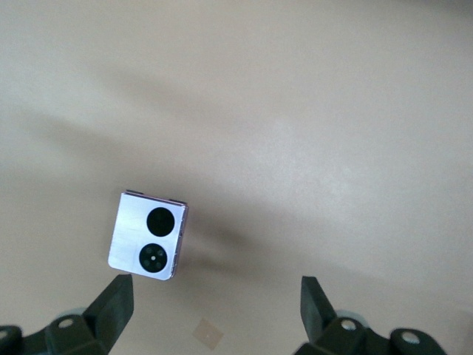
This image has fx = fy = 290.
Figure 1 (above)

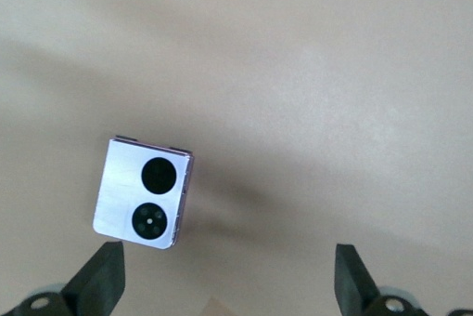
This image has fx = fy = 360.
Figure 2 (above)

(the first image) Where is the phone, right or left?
Left

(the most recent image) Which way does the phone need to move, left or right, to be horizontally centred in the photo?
Right

